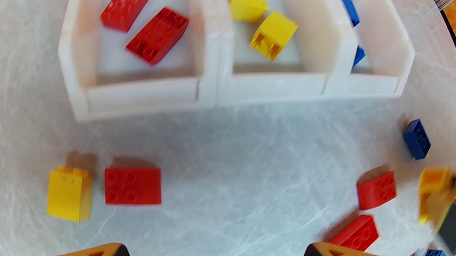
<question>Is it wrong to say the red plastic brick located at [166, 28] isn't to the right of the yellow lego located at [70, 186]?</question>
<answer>Yes</answer>
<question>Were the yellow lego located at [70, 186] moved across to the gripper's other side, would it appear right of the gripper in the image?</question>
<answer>Yes</answer>
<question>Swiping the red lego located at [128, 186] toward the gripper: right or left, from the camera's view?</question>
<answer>Right</answer>
